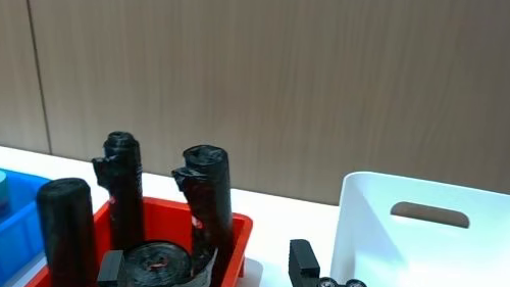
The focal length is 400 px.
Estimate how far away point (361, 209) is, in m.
0.472
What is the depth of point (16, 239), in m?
0.461
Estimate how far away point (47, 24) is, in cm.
66.5
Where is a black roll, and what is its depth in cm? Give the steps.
Location: (64, 197)
Endpoints: (44, 241), (94, 236)
Apparent size = √((94 − 44)² + (241 − 236)²) = 50 px
True size ≈ 4.0 cm
Depth = focal length × true size ÷ apparent size = 400 × 4.0 ÷ 50 = 32.0 cm
